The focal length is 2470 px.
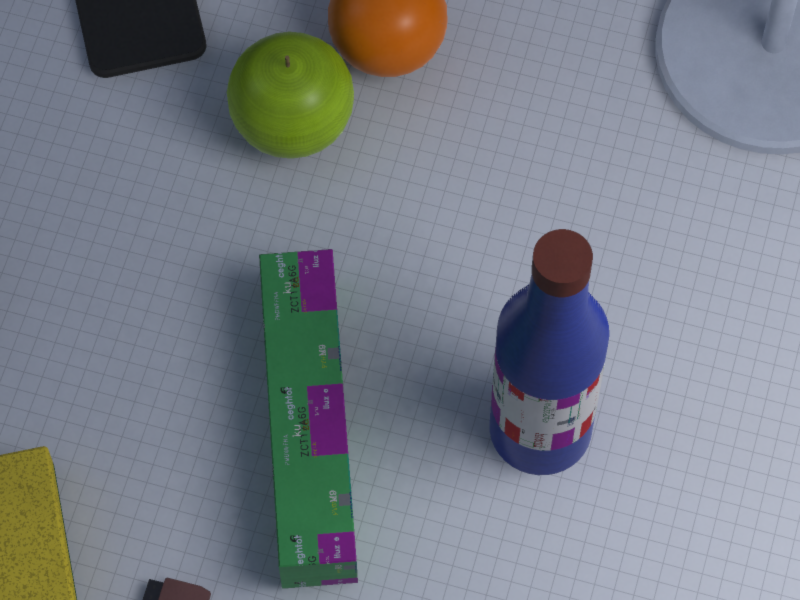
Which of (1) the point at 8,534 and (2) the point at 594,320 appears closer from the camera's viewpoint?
(2) the point at 594,320

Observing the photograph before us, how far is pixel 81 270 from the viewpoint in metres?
1.487

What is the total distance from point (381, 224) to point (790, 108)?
261 millimetres

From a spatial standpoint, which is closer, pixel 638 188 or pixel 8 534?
pixel 8 534

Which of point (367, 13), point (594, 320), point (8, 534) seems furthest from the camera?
point (367, 13)

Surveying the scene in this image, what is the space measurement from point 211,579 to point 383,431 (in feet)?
0.436

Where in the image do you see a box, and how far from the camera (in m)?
[307, 420], 1.403 m

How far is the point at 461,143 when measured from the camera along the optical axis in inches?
59.92

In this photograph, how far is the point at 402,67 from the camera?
1506 mm

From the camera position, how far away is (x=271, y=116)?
57.60 inches

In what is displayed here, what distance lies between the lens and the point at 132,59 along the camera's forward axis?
153.8 cm

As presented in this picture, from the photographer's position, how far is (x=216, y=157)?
151.9 cm

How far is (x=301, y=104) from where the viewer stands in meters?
1.460

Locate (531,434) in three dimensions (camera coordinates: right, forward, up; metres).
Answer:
(0.073, 1.376, -0.075)

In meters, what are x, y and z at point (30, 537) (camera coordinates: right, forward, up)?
(-0.207, 1.388, -0.133)

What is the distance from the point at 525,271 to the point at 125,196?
0.813 ft

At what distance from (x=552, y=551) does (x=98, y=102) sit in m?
0.401

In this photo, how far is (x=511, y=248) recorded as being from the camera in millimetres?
1492
